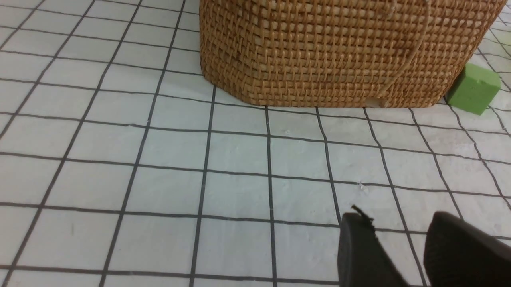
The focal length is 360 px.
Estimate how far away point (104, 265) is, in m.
0.208
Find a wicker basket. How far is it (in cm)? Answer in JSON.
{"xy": [335, 51], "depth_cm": 30.6}
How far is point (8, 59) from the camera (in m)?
0.327
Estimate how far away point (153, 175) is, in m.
0.259
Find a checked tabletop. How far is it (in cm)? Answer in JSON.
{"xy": [167, 187], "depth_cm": 25.3}
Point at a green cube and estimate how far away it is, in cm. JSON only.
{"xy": [473, 87], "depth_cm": 36.3}
